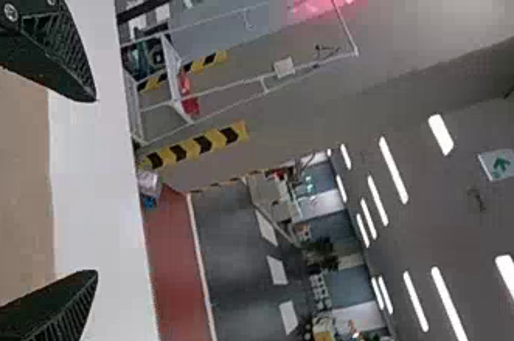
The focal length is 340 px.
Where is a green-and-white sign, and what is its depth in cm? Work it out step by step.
Pixel: (500, 165)
Edges: (497, 150), (505, 177)
Size in the image = √((505 − 497)² + (177 − 150)²) = 28 px
Physical size ≈ 21.5 cm
Distance = focal length × physical size ÷ size in the image = 340 × 21.5 ÷ 28 = 261.1 cm
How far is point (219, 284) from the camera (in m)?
3.486
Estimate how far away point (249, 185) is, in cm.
699.6
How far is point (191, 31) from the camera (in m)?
2.543
